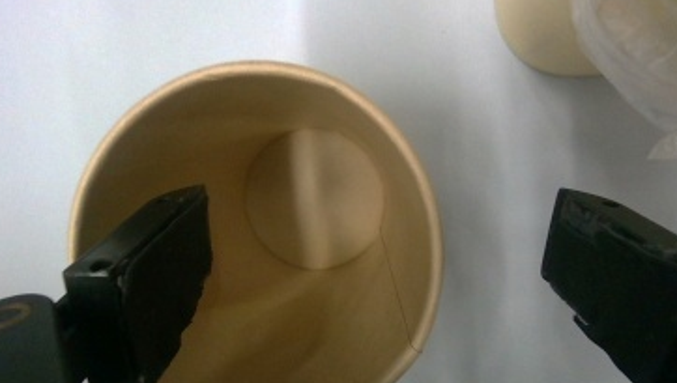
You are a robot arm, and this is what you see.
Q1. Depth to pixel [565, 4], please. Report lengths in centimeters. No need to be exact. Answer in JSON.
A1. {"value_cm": 9}

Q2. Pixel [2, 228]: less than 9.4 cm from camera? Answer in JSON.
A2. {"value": false}

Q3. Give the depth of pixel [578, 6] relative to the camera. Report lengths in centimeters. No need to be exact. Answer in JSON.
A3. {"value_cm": 7}

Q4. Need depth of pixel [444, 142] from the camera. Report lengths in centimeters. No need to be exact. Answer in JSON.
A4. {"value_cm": 15}

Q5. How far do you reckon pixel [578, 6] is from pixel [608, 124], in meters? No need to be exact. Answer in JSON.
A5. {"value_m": 0.09}

